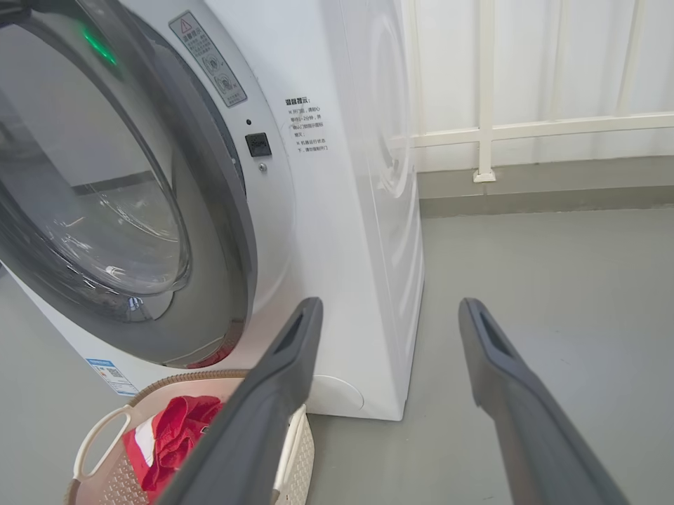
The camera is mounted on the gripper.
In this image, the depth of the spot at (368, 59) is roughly 358 millimeters.
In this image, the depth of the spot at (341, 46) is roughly 280 millimeters.
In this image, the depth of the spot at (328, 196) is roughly 326 millimeters.
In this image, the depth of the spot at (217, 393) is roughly 536 millimeters.
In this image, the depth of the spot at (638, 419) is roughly 429 millimeters.
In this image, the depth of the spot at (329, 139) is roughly 296 millimeters.
